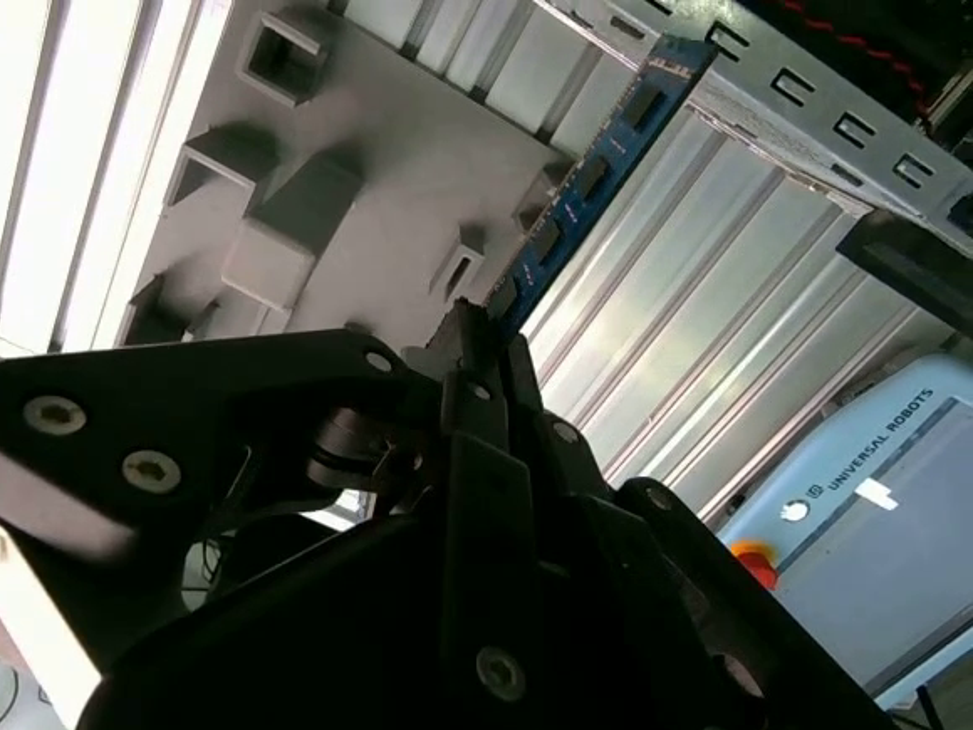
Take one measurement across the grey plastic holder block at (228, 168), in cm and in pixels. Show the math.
Physical size ≈ 4.4 cm
Opposite edges: (177, 165), (271, 171)
Apparent size = √((271 - 177)² + (171 - 165)²) = 94 px
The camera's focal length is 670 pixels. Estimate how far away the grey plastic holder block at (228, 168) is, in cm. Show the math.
Depth = focal length · physical size / apparent size = 670 · 4.4 / 94 = 31.4 cm
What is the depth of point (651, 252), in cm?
37.0
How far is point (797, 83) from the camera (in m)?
0.17
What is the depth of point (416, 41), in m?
0.32
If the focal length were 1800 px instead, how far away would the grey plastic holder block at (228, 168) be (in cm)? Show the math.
Depth = focal length · physical size / apparent size = 1800 · 4.4 / 94 = 84.3 cm
